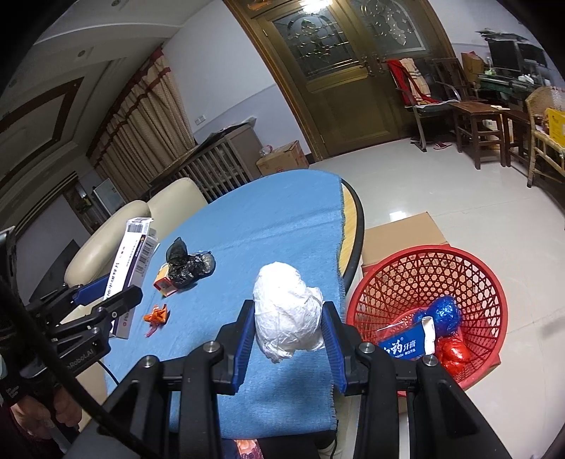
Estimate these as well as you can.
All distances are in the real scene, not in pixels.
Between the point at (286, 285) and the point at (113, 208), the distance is 486.8 cm.
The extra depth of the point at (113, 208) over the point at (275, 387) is 315.2 cm.
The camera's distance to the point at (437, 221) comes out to 104.4 cm.
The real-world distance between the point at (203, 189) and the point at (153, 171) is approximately 156.1 cm.
